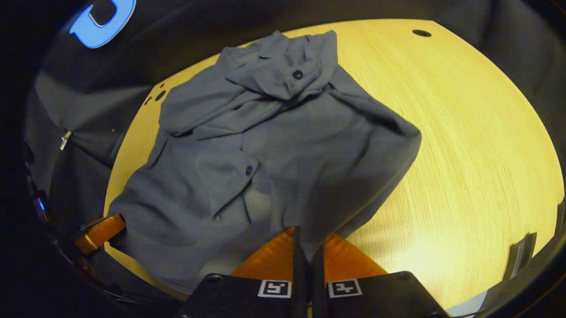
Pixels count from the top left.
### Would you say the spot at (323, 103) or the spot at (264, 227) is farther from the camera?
The spot at (323, 103).

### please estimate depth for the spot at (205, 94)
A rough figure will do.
Around 30cm.

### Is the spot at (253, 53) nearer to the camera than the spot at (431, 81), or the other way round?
The spot at (431, 81).

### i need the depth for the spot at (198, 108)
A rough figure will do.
Around 31cm.

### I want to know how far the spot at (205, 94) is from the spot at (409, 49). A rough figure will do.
Around 43cm.

